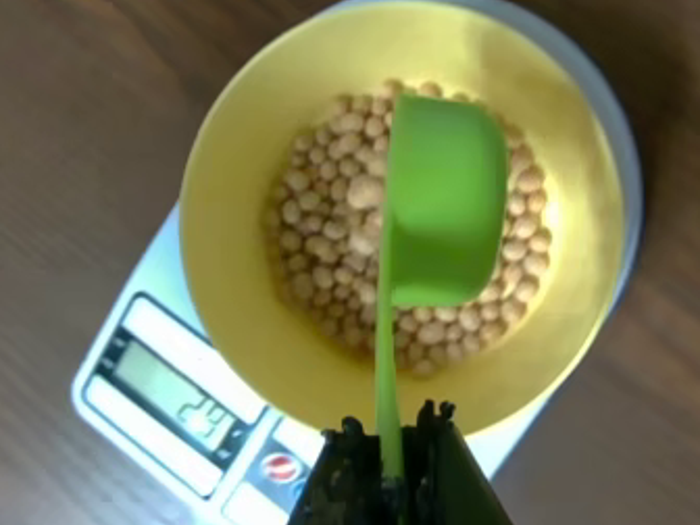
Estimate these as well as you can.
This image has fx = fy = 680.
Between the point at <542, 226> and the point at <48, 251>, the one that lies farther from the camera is the point at <48, 251>.
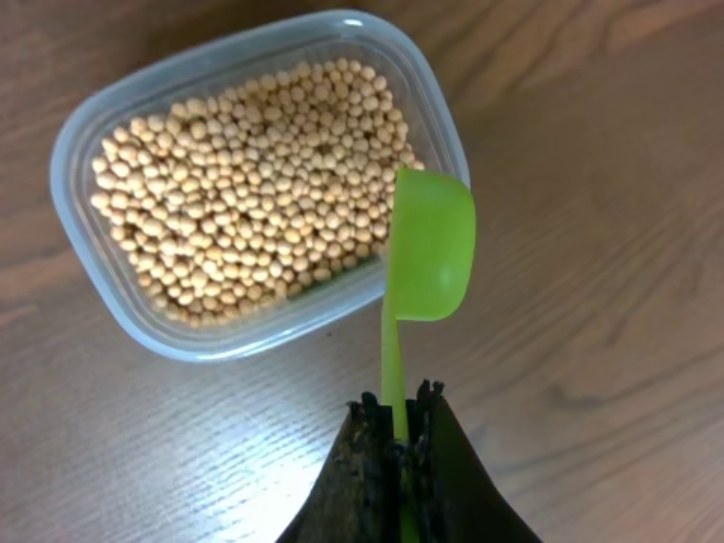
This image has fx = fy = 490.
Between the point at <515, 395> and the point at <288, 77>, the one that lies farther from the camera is the point at <515, 395>.
